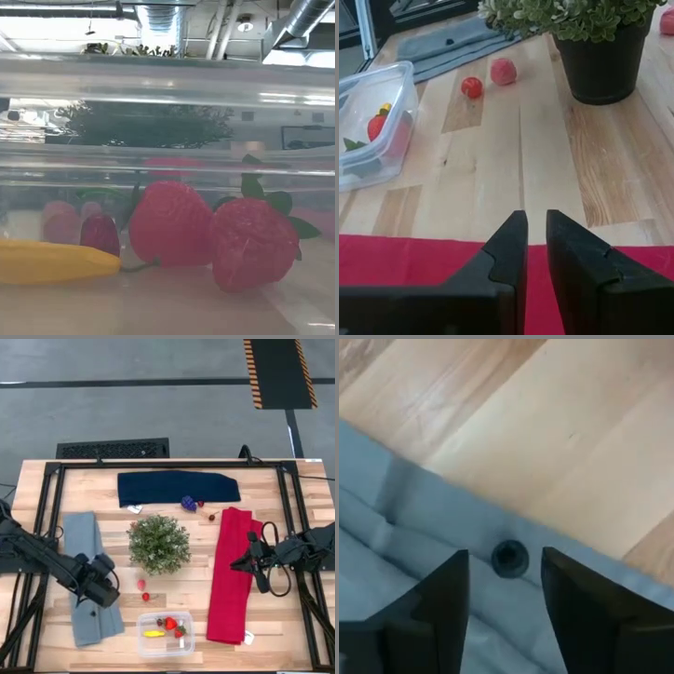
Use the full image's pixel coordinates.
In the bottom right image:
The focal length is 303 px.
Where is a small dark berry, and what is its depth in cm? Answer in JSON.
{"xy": [509, 558], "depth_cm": 12.5}
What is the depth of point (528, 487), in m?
0.12
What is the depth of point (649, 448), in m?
0.12
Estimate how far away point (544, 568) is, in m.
0.10
